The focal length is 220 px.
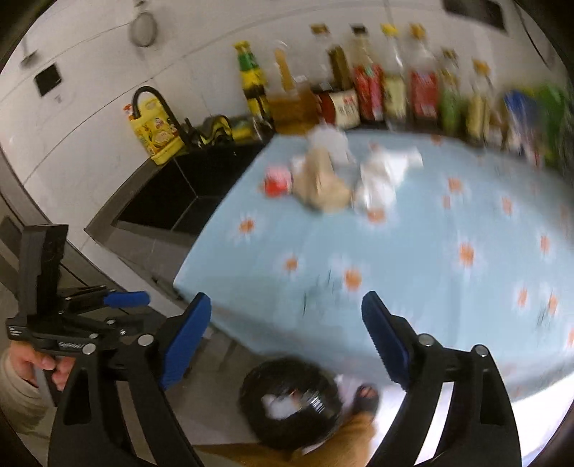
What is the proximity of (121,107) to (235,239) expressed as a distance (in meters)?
0.678

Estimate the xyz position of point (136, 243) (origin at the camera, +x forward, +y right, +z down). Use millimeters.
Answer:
(397, -318, 12)

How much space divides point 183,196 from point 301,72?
1.886 ft

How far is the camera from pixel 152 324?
16.7 centimetres

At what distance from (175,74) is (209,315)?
0.813 m

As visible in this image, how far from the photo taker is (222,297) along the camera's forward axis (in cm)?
25.8

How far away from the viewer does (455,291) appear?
18.0 cm

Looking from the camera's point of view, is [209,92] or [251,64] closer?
[251,64]

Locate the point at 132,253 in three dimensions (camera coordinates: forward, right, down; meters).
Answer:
(0.378, -0.314, 0.031)

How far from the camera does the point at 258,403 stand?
1.525 ft

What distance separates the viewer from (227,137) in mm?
581

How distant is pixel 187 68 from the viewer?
1.658 feet

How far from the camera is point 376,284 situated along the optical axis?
217 millimetres

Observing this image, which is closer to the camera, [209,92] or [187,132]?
[209,92]

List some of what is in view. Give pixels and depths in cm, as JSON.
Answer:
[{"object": "cloth", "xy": [448, 269], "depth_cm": 19.7}, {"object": "bottles", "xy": [395, 89], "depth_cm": 32.8}, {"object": "trash", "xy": [333, 179], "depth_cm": 26.4}, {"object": "bin", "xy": [290, 398], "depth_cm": 48.8}]

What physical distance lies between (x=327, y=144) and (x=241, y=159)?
0.324 metres

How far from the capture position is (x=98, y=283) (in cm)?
53.7

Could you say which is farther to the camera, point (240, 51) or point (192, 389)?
point (192, 389)
